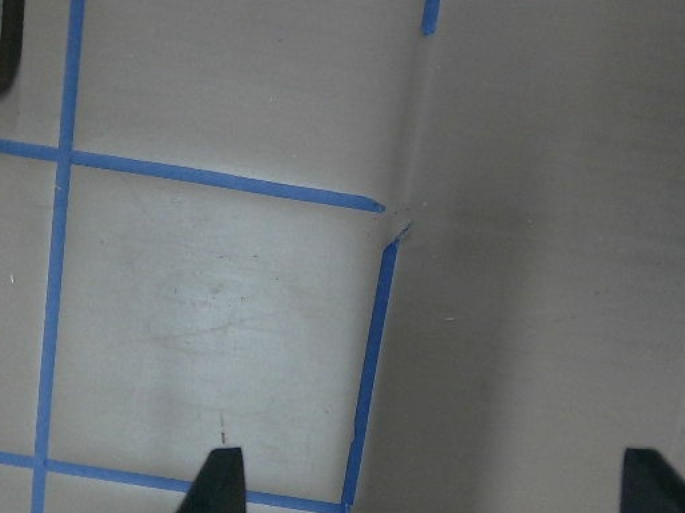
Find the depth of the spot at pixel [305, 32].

Estimated at 41.6 centimetres.

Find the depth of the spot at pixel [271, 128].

Estimated at 42.9 centimetres.

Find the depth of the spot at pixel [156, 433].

Estimated at 47.5 centimetres.

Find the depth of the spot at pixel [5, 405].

Estimated at 47.7 centimetres.

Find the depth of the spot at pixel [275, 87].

Estimated at 42.4 centimetres.

